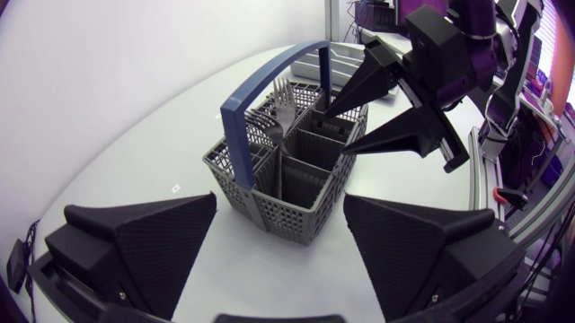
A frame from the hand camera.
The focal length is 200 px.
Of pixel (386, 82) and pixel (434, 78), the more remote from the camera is pixel (386, 82).
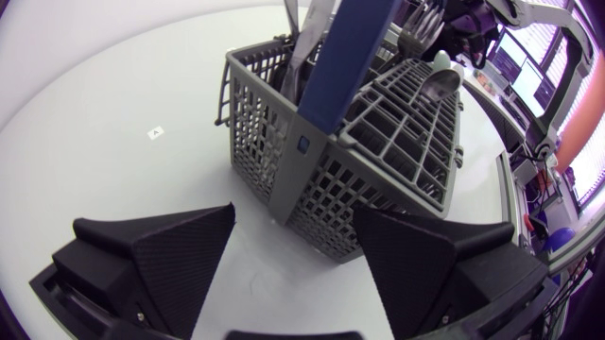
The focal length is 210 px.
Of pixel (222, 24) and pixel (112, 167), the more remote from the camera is pixel (222, 24).
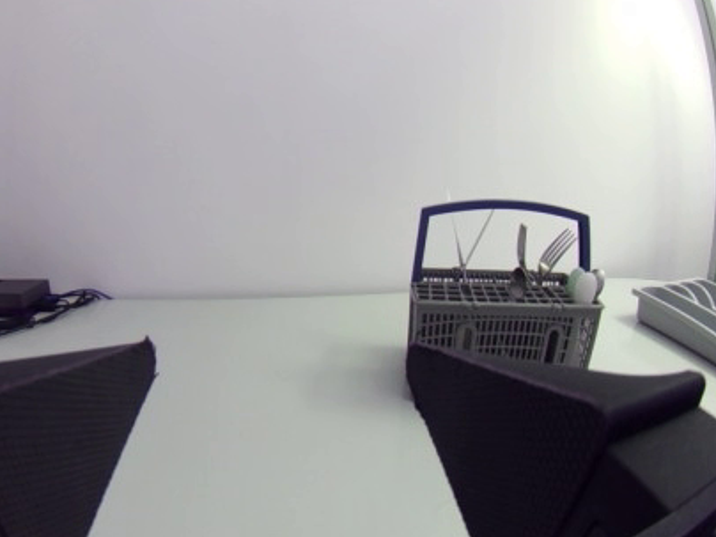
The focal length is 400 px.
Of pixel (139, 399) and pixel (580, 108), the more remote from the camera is pixel (580, 108).
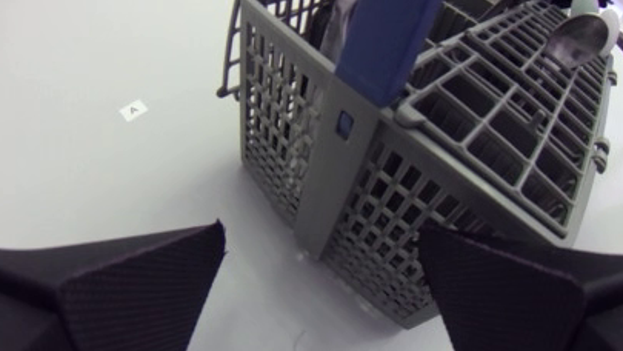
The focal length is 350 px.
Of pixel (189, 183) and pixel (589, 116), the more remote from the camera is pixel (189, 183).
